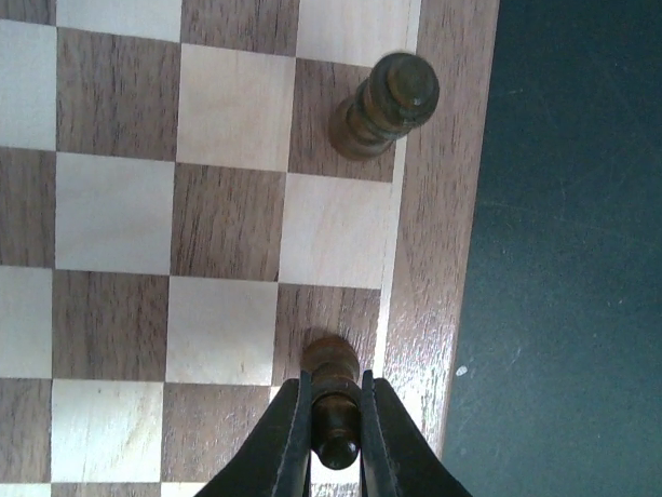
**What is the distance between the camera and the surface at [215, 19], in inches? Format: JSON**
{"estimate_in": 4.4}

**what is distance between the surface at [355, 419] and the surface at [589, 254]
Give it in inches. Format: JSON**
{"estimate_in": 4.7}

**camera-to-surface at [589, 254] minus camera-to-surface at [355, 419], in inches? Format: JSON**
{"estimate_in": 2.6}

